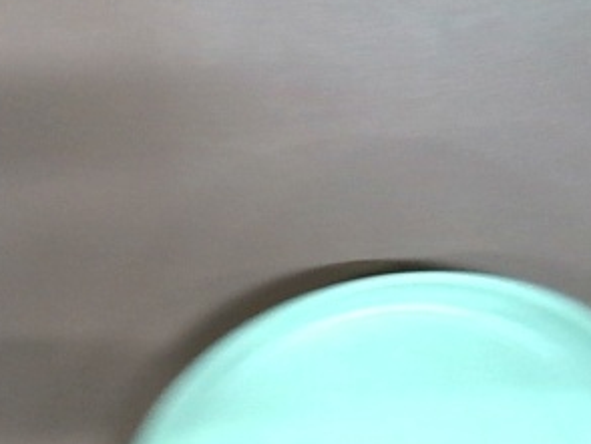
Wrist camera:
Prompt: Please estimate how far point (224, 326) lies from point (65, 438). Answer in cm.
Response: 7.0

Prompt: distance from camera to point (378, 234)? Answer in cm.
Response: 26.1

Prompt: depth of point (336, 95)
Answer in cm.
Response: 25.0

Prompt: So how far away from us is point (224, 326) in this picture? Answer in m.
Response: 0.262

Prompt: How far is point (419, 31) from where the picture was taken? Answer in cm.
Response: 24.9

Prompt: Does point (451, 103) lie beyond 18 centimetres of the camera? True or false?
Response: True

